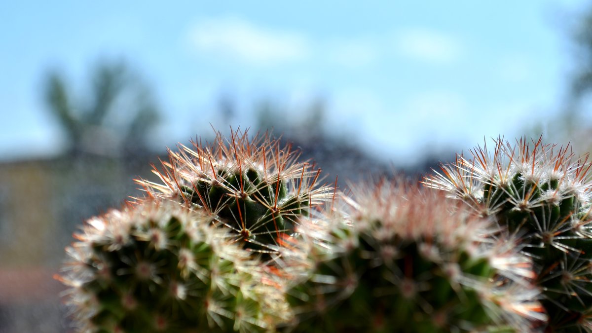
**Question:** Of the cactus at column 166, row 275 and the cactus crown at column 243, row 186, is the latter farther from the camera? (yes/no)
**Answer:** yes

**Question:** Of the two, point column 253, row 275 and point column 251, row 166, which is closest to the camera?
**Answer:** point column 253, row 275

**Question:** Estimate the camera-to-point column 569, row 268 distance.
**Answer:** 0.20 m

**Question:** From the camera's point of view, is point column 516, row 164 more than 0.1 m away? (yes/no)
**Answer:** yes

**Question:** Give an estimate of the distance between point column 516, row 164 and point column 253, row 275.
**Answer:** 0.08 m

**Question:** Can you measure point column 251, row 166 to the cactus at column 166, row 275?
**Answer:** 0.06 m

